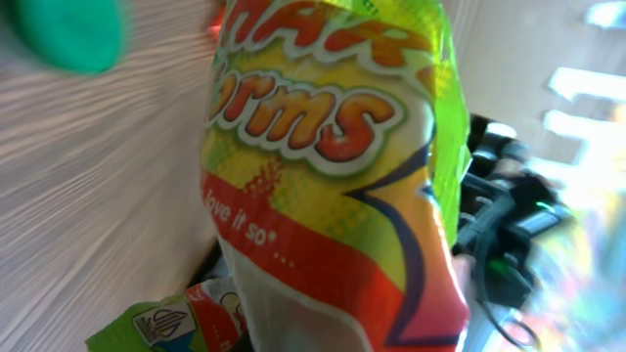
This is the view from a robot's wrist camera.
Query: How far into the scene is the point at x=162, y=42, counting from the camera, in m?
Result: Maybe 0.383 meters.
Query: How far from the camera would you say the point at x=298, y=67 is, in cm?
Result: Approximately 8.2 centimeters.
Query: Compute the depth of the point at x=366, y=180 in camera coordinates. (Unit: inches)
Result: That's 2.8 inches.
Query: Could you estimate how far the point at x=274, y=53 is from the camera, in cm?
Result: About 8.6 centimeters.
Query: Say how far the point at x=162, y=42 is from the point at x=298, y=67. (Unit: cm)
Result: Around 37.6 centimeters.
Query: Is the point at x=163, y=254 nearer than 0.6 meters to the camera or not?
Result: yes
